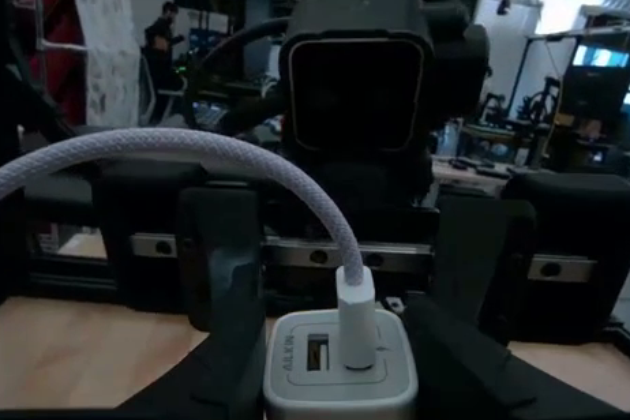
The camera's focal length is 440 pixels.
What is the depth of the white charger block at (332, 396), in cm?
7.9
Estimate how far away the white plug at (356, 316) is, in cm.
8.0
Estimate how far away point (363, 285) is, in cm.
8.5
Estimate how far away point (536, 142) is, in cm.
380.4
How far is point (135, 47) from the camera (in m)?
2.451
